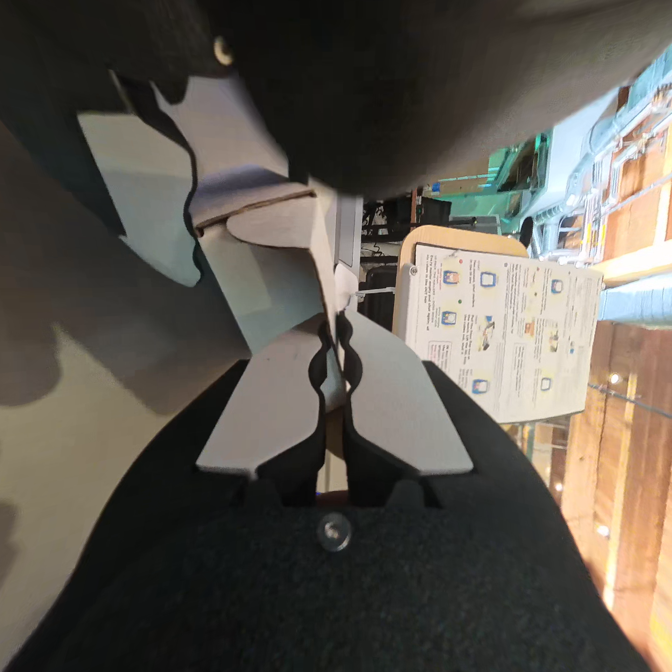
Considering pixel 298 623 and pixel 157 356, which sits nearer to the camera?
pixel 298 623

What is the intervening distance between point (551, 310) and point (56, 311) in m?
0.633

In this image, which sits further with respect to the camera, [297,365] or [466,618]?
[297,365]

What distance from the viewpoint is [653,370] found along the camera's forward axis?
3.088 meters

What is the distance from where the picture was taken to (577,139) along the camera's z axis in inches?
163.98

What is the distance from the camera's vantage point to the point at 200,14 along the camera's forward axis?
6.5 cm

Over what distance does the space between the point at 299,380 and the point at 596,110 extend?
20.385 ft

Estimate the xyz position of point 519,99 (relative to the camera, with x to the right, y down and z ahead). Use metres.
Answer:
(0.024, -0.031, 0.037)

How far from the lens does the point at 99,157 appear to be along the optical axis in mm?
80

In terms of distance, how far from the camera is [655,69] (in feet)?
9.439

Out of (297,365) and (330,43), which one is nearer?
(330,43)

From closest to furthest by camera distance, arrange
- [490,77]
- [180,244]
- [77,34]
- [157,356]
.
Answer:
[490,77], [77,34], [180,244], [157,356]

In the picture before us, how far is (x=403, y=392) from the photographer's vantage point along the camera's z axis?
8.3 centimetres

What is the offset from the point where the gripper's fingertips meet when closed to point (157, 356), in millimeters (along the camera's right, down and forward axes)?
(-111, 22, 33)

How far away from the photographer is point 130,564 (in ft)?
0.158

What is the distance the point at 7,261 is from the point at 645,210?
5614mm

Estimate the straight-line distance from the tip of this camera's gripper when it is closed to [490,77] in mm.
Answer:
112

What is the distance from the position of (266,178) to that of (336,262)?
365mm

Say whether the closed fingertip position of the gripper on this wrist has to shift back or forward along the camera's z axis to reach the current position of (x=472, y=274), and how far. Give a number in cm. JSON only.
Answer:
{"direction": "forward", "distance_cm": 30.9}

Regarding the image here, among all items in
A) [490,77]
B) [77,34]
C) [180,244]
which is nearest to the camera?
[490,77]

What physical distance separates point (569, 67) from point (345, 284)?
0.515 m

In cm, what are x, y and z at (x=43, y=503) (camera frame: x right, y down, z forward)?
(-13.1, 7.5, 12.7)

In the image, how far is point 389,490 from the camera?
6.9cm

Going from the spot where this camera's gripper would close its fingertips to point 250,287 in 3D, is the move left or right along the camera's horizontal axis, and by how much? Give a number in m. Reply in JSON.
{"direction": "left", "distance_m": 0.035}

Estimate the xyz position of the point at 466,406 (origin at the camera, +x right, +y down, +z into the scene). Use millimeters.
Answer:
(36, 20, 79)

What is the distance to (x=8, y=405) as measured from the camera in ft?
0.374

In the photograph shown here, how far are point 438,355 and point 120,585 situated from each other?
0.448 metres
